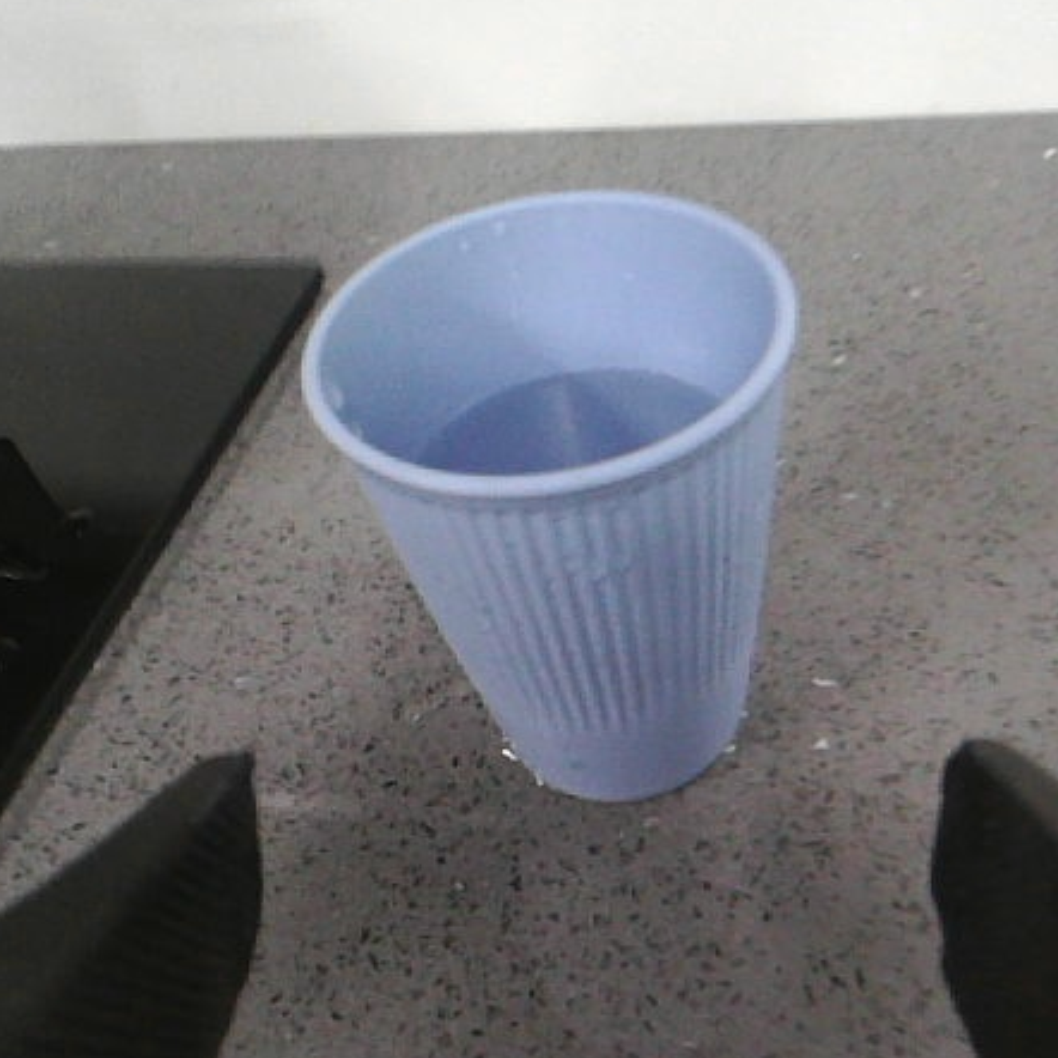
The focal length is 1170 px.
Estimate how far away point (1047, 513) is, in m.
0.29
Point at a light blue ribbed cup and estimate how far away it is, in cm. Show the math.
Position in the image: (544, 381)
Edge pixels: (472, 214), (748, 674)
Size in pixels = sqrt((748 - 472)^2 + (674 - 214)^2) = 536 px
True size ≈ 10.5 cm
Distance = focal length * true size / size in pixels = 1170 * 10.5 / 536 = 22.9 cm
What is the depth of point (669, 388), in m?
0.22
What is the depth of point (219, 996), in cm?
10.0
